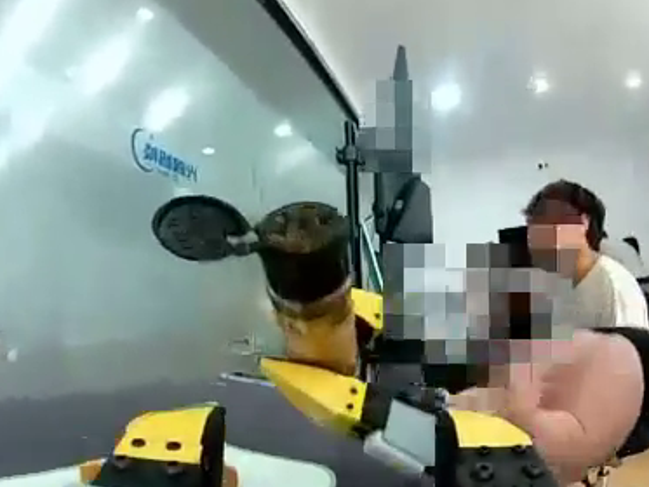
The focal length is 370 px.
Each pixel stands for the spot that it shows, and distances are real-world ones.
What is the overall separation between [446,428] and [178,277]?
0.89m

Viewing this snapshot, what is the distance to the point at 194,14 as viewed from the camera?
97.3cm

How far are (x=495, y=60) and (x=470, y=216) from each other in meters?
1.69

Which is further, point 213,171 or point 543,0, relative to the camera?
point 543,0

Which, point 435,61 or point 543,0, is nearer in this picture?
point 543,0

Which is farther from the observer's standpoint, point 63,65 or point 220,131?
point 220,131

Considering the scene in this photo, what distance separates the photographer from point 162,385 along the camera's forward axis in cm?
78.3

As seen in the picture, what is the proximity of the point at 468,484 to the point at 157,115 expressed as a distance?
0.98m

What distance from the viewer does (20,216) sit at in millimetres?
484

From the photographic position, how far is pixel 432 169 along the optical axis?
11.733ft

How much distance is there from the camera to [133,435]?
7.8 centimetres

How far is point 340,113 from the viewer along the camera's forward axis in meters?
2.39

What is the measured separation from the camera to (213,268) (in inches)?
40.63

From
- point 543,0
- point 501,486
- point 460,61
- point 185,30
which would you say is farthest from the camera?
point 460,61

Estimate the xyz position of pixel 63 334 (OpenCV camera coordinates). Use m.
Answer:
(-0.494, 0.168, 0.552)

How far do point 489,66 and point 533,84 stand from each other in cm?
43.3

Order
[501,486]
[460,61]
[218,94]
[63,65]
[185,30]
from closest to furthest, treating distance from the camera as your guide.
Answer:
[501,486]
[63,65]
[185,30]
[218,94]
[460,61]

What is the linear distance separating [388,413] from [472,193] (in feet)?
11.79

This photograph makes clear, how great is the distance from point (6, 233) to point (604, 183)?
4.06m

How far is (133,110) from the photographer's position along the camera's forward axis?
0.76 m

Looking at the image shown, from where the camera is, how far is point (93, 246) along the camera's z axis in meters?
0.65

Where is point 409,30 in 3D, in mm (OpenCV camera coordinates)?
(500, -1256, 1865)

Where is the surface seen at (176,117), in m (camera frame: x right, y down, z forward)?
(-0.401, -0.347, 0.907)
